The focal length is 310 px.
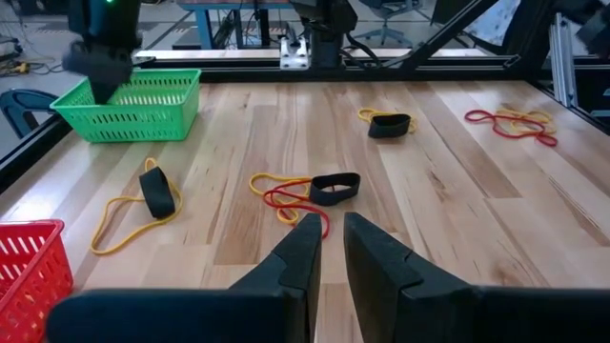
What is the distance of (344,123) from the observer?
17.01 inches

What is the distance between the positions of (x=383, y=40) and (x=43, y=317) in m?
3.663

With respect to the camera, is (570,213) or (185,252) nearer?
(185,252)

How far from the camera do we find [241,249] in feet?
0.869

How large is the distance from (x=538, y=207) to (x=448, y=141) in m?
0.129

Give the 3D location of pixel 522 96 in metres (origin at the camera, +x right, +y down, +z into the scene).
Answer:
(0.355, -0.128, 0.502)

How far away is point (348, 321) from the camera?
21.6 centimetres

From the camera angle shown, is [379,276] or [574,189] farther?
[574,189]

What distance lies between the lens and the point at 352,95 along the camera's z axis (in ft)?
1.646

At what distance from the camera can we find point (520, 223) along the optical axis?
28.8 cm

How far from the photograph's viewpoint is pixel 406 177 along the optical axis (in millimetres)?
339

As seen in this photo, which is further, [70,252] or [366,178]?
[366,178]

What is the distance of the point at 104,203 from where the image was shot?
1.008 ft

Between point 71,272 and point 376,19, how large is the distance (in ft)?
12.779

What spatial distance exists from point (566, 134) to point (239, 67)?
0.508 metres

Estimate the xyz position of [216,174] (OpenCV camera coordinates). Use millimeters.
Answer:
(-100, 1, 343)

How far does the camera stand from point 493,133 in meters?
0.412
